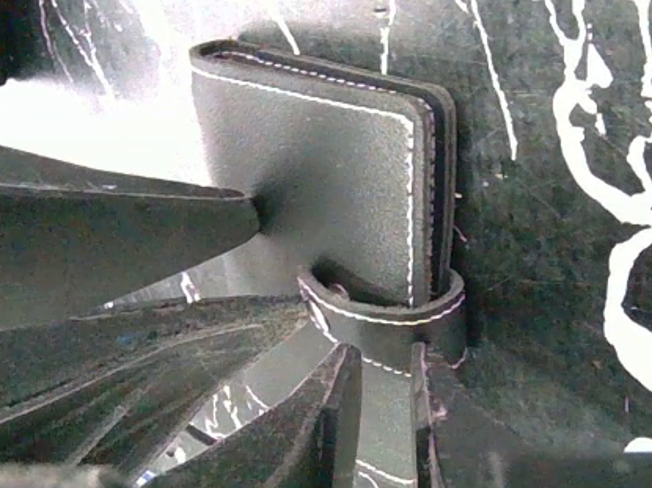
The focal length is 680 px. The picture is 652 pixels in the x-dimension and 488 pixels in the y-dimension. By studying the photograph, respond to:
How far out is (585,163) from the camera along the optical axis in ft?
0.39

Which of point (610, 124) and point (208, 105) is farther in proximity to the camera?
point (208, 105)

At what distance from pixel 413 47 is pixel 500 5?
0.074ft

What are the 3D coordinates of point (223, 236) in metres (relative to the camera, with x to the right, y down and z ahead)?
(-0.024, -0.002, 0.174)

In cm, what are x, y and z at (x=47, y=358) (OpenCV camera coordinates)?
(-4.4, 1.8, 11.4)

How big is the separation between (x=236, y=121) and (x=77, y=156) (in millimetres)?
138

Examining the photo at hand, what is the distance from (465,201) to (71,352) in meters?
0.08

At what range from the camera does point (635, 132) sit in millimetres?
110

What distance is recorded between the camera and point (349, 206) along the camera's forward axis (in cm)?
14.9

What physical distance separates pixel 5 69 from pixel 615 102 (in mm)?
261

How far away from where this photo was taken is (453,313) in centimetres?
14.7

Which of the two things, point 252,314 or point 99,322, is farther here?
point 252,314

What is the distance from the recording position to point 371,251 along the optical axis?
0.15 m

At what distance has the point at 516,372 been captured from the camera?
153 mm

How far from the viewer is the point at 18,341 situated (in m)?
0.11

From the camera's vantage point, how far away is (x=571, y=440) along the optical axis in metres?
0.15

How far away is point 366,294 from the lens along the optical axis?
0.16m

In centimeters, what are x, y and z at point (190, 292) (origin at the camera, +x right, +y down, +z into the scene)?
(-4.7, 1.8, 25.0)

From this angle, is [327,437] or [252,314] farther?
[252,314]

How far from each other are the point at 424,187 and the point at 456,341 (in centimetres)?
4.0

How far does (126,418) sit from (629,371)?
104 mm

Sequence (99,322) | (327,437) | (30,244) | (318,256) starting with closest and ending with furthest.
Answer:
(327,437)
(99,322)
(30,244)
(318,256)

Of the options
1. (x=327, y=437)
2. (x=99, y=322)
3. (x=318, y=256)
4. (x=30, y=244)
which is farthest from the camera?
(x=318, y=256)
